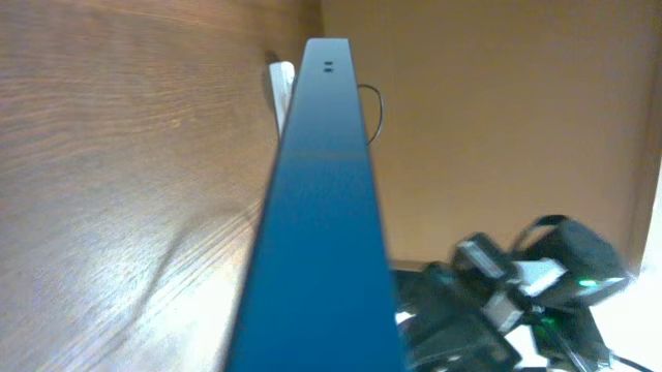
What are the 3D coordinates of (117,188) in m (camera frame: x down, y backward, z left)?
(0.001, -0.282, 0.182)

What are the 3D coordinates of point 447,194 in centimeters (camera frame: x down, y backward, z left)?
(2.2, -97.4, -33.3)

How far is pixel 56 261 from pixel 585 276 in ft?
1.280

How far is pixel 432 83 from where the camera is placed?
89.3cm

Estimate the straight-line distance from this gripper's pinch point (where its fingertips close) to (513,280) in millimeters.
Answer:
182

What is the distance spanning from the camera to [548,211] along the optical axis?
91.7 cm

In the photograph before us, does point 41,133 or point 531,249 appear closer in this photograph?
point 41,133

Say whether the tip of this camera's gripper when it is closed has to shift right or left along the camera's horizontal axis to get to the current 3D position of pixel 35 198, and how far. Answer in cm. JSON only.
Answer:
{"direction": "left", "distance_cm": 19.7}

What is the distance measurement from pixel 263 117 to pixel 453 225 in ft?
2.278

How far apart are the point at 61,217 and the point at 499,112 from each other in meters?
0.916

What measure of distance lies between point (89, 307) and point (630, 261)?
117.7 cm

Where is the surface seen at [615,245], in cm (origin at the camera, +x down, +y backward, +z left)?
(15.7, -89.7, -76.5)

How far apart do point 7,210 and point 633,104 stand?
3.613 feet

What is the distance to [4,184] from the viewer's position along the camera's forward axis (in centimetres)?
20.6

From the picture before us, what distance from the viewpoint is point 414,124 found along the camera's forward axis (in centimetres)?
93.6

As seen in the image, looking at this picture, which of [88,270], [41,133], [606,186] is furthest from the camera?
[606,186]

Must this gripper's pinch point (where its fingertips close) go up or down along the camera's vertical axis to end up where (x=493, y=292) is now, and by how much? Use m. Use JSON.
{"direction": "down", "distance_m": 0.042}

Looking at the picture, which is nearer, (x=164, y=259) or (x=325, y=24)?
(x=164, y=259)

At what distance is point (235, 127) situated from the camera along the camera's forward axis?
46.1cm

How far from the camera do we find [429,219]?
39.79 inches

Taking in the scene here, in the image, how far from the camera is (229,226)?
0.437 meters

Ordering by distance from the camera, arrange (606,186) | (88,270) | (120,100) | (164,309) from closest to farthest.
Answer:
1. (88,270)
2. (120,100)
3. (164,309)
4. (606,186)

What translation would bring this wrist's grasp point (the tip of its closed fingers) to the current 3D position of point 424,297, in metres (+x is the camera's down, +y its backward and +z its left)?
(0.057, -0.182, -0.077)

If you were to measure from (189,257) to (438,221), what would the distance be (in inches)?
31.40

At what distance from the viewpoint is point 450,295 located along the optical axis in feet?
0.892

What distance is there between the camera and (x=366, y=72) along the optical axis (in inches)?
36.86

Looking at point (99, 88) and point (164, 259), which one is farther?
point (164, 259)
